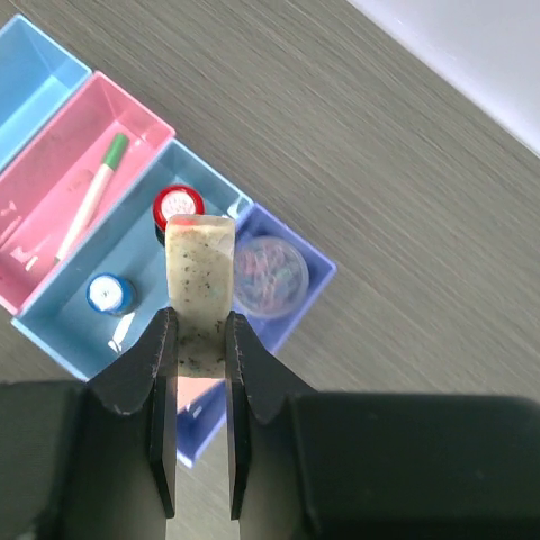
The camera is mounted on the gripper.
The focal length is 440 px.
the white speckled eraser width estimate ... 1.9 cm
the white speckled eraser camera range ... 12.7 cm
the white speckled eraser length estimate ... 5.3 cm
